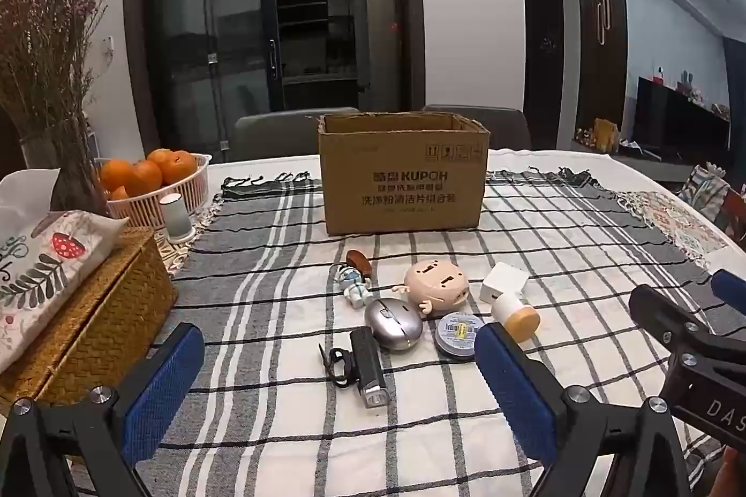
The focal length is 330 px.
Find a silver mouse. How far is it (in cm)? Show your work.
Pixel: (394, 321)
Edge pixels: (367, 325), (422, 325)
Size in the image = 422 - 367 = 55 px
Real size: about 5.1 cm
Depth = focal length * real size / size in the image = 330 * 5.1 / 55 = 30.6 cm
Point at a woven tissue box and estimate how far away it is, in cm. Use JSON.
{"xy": [106, 328], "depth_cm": 22.9}
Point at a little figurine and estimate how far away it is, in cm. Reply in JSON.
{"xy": [436, 284], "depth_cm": 31.8}
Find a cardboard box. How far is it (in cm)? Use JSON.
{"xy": [394, 171], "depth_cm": 42.6}
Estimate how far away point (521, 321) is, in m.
0.264
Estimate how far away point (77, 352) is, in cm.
18.8
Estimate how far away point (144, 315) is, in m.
0.292
